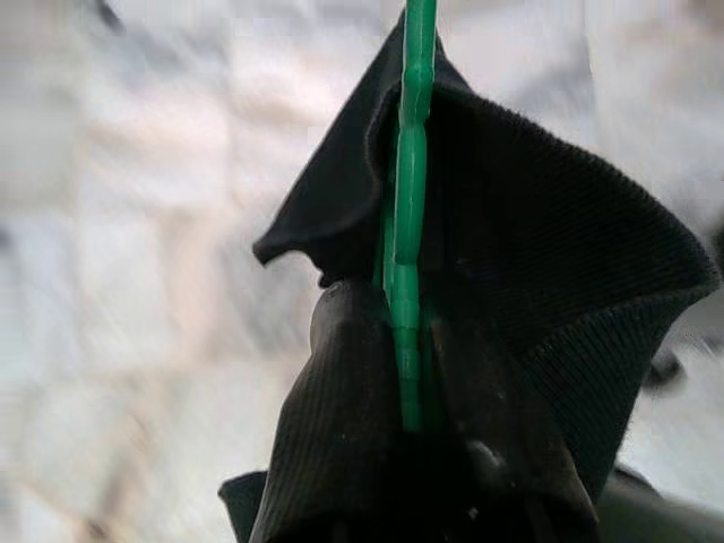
**How far back from the lens is point 26,158 (cm)?**
Approx. 79.7 centimetres.

**How big is the depth gap between point 34,317 and point 534,207 (cm)?**
Approx. 67.5 centimetres.

**how far is point 534,207 from point 106,89 in real life
Give it in cm.**
Approx. 92.1 centimetres.

**Estimate depth: point 32,338. Give it in cm.**
Approx. 75.7 centimetres.

**What distance is point 59,205 from the camera at (cm)?**
Approx. 78.2 centimetres.

